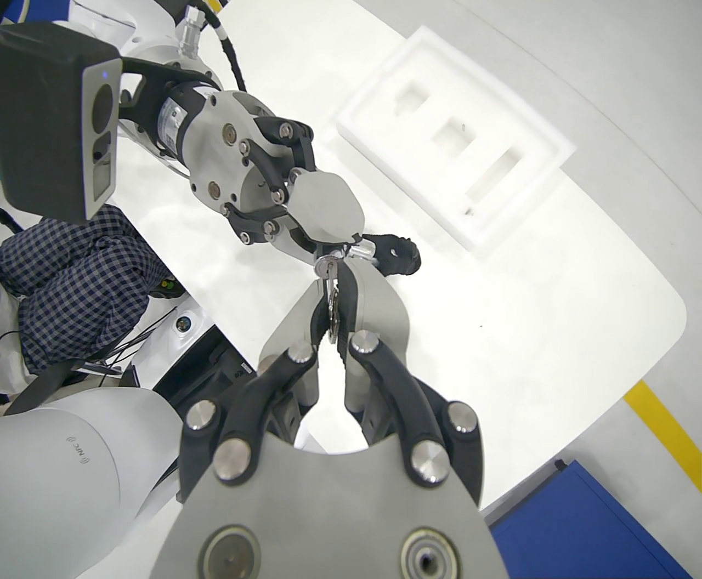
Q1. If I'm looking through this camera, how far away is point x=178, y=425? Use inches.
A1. Approximately 18.9 inches.

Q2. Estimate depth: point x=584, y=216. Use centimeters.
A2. It's roughly 38.3 centimeters from the lens.

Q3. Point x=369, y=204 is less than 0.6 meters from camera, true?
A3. yes

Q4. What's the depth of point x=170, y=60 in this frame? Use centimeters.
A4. Approximately 16.2 centimeters.

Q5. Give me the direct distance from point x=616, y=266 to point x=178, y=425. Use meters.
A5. Somewhere around 0.800 meters.

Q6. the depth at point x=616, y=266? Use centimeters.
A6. Estimated at 37.6 centimeters.

